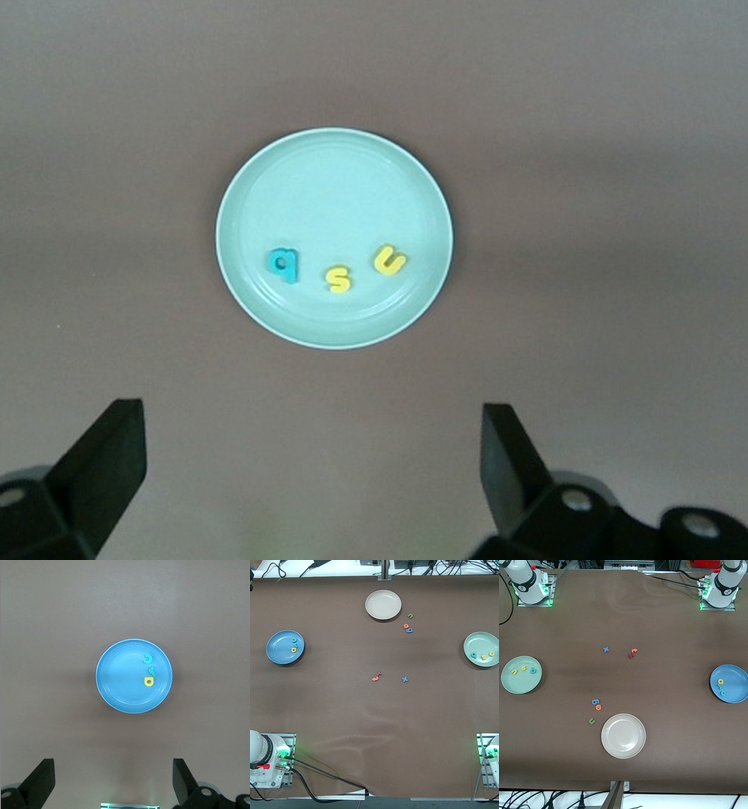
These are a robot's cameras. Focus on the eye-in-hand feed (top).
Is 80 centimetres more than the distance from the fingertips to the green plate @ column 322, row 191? yes
